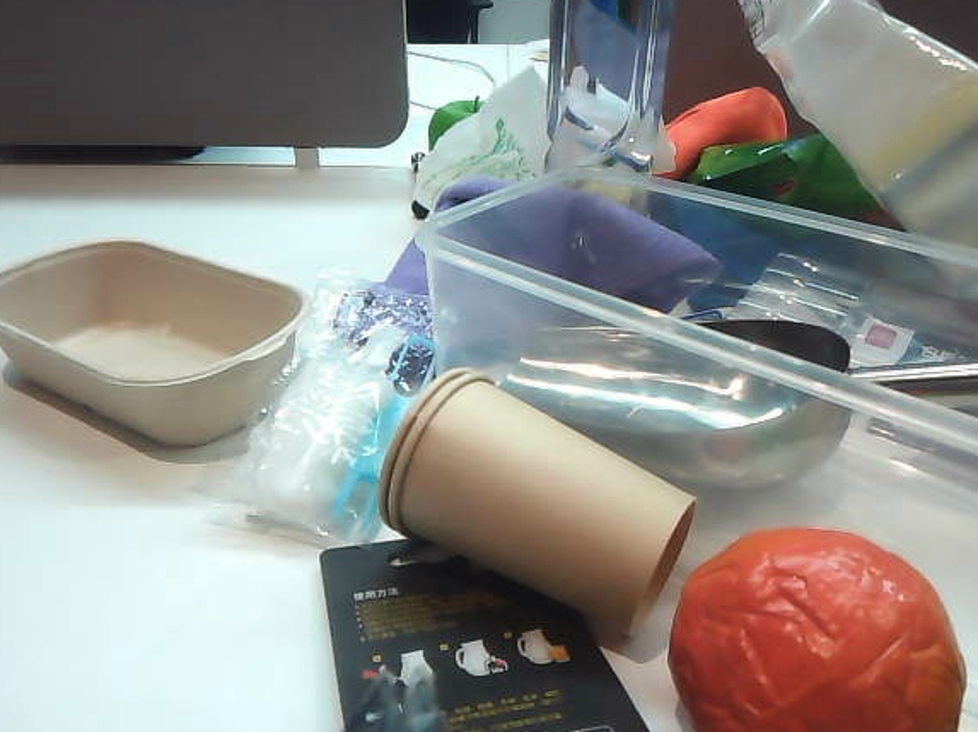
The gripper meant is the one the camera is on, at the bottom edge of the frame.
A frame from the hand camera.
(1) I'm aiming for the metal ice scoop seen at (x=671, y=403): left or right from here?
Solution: Right
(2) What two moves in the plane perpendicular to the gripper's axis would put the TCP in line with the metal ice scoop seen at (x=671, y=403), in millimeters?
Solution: 77 mm right, 57 mm down
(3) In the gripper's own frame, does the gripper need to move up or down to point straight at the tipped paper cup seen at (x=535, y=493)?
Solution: Down
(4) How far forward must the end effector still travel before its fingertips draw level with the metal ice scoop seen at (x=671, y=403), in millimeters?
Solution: 181 mm
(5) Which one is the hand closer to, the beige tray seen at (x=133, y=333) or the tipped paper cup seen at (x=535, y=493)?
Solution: The tipped paper cup
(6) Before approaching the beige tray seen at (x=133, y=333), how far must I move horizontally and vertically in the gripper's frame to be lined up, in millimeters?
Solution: 202 mm left, 110 mm down
